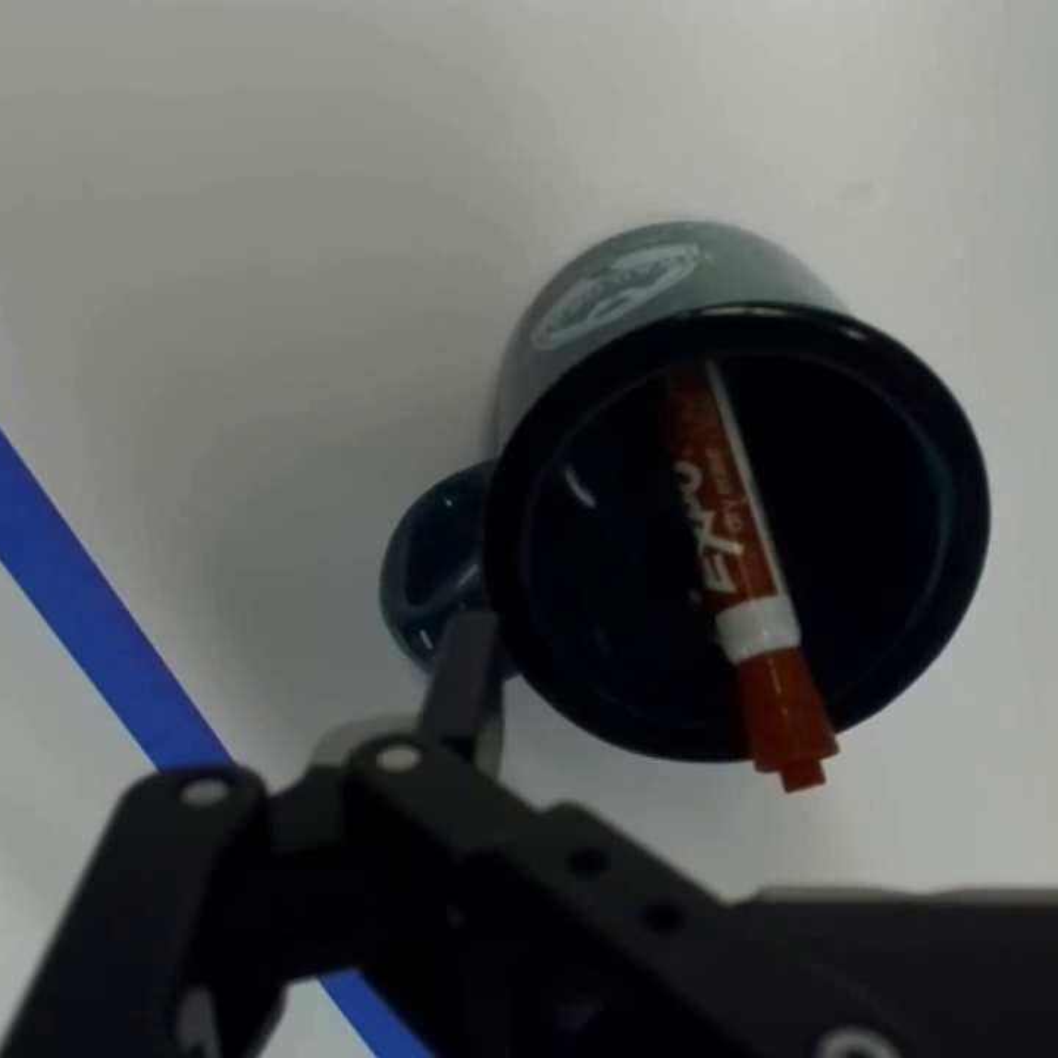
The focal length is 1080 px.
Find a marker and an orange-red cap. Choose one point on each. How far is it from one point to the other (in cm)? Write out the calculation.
Marker: at (742, 575), depth ≈ 22.4 cm
Orange-red cap: at (782, 703), depth ≈ 21.7 cm
Difference across the image ≈ 2.6 cm
Depth difference = 22.4 − 21.7 = 0.7 cm
Straight-line distance = √(difference across the image² + depth difference²) = √(2.6² + 0.7²) = 2.7 cm
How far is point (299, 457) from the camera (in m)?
0.298
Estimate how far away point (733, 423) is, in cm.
23.6
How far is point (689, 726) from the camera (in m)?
0.231
